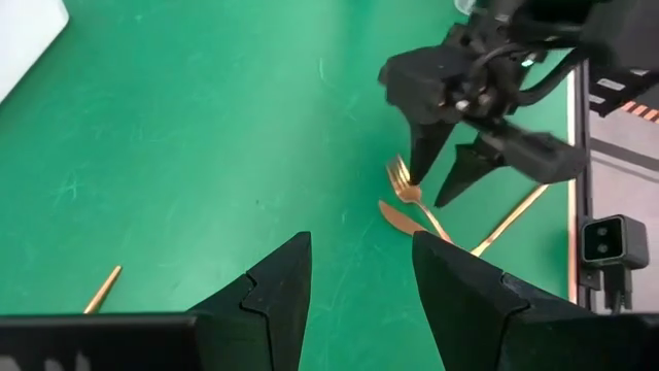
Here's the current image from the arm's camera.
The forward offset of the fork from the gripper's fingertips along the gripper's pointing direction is 0.229 metres.
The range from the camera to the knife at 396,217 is 0.338 metres.
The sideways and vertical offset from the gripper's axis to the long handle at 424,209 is 0.084 metres to the right and 0.083 metres down.
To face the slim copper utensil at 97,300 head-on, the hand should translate 0.201 metres to the left and 0.121 metres down.
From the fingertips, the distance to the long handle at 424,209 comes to 0.251 metres.
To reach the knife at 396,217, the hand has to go right.
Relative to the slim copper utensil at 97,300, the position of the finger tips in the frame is higher.
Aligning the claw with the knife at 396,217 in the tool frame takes 0.054 metres to the right and 0.088 metres down.
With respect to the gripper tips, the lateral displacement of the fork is 0.067 metres to the right.
